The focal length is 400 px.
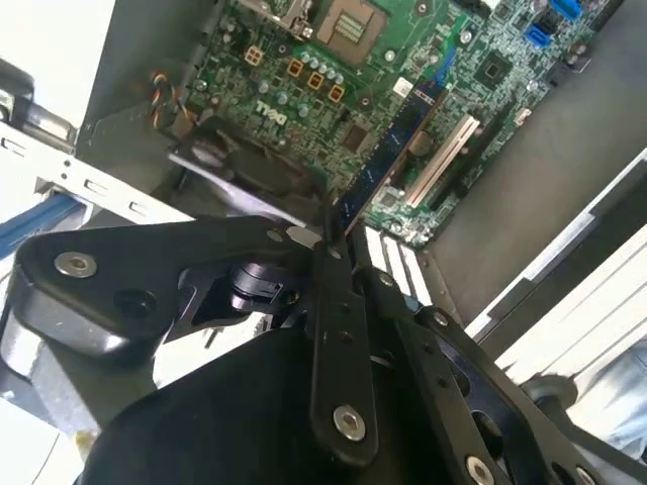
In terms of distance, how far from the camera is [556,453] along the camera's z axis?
81 millimetres

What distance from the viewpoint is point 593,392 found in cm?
88.6

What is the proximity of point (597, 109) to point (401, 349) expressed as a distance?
10.33 inches

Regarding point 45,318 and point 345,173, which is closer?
point 45,318

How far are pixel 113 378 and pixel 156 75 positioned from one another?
0.239 meters

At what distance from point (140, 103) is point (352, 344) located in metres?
0.231

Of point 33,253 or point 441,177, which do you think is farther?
point 441,177

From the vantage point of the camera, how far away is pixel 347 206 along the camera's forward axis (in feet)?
0.500

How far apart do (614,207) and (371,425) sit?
0.194 meters

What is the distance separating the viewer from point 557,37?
294 mm

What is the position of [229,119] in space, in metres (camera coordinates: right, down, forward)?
(-0.076, -0.101, 0.329)

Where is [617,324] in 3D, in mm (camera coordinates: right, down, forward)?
(331, 93, 445)

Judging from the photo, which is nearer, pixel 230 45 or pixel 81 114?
pixel 81 114

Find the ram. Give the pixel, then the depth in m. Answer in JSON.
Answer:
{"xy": [392, 153], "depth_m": 0.140}

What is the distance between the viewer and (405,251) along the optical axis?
373 millimetres

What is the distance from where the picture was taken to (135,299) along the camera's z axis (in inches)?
2.81

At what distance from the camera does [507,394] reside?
0.093m

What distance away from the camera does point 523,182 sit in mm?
296
